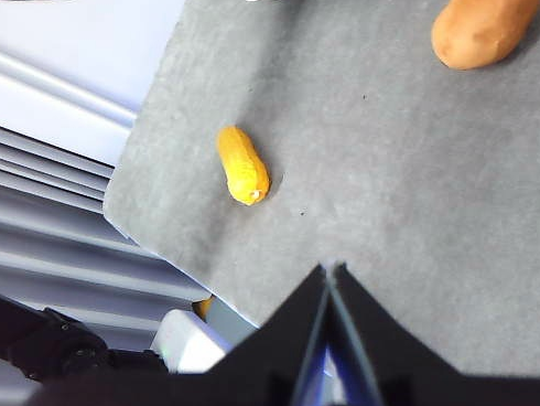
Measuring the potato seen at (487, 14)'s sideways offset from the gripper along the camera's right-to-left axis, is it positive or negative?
Negative.
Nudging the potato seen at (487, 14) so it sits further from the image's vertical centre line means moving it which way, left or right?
Right.
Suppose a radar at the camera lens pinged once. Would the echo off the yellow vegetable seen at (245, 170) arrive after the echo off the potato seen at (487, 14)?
Yes.
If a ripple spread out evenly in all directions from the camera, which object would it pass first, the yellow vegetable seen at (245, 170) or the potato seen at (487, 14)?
The potato.
